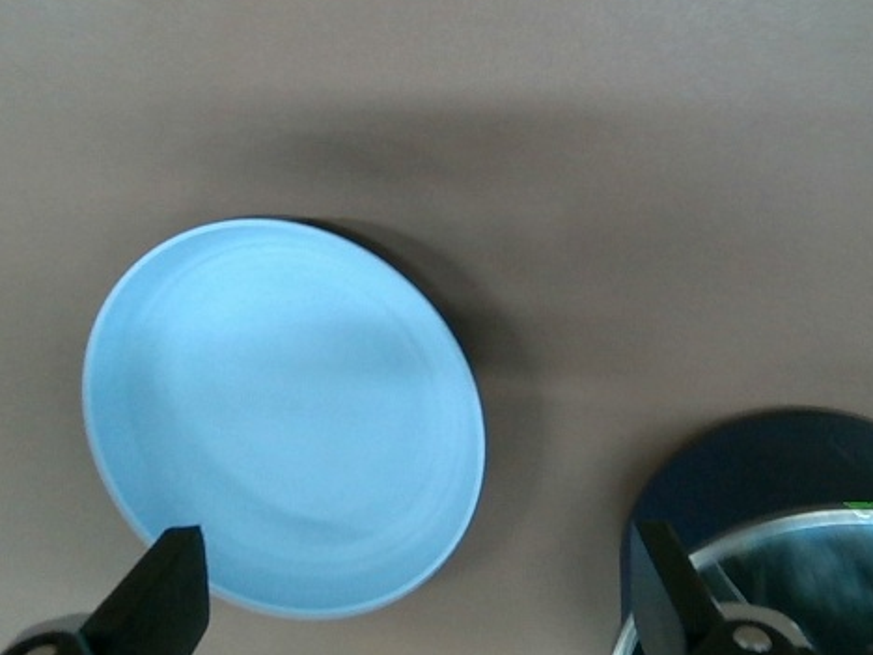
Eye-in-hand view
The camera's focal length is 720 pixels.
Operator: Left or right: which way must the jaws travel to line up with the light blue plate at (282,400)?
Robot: left
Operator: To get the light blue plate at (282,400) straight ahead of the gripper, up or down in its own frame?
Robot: down
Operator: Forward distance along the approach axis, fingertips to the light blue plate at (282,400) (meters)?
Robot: 0.20
